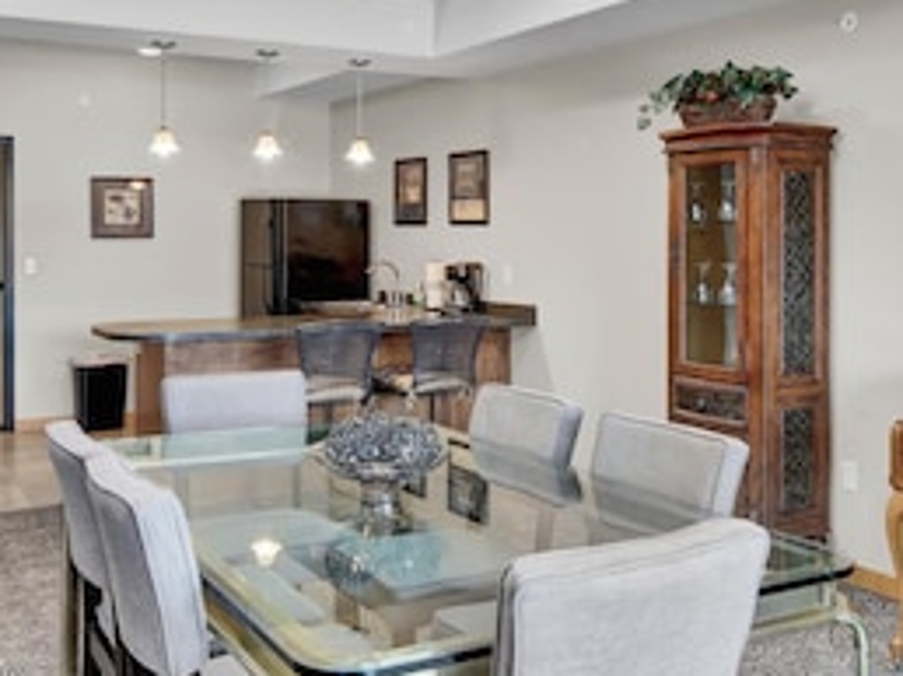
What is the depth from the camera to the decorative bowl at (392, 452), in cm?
272.9
